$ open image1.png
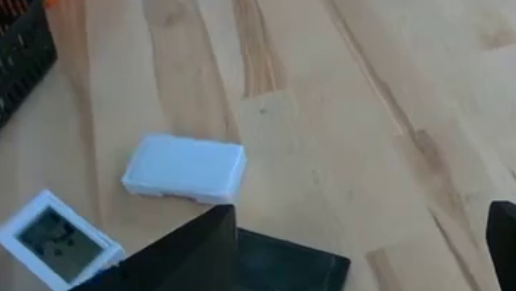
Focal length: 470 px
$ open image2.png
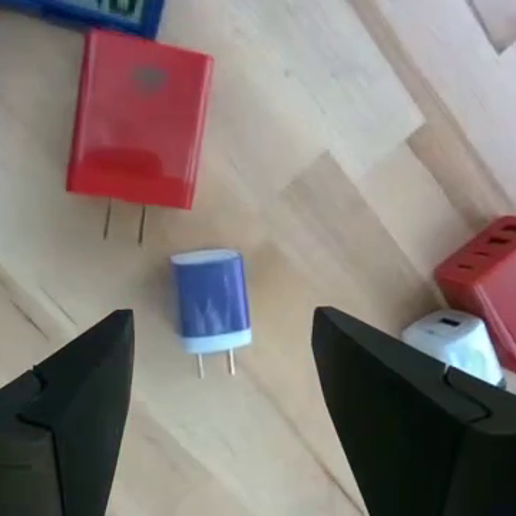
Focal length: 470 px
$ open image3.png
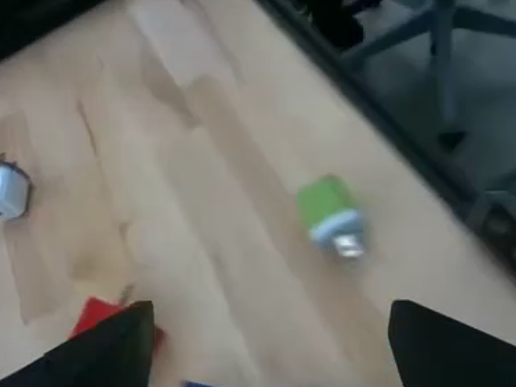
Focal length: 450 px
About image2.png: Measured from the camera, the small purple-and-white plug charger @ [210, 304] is 17 centimeters away.
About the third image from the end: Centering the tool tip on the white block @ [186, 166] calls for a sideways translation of 9 centimeters to the left.
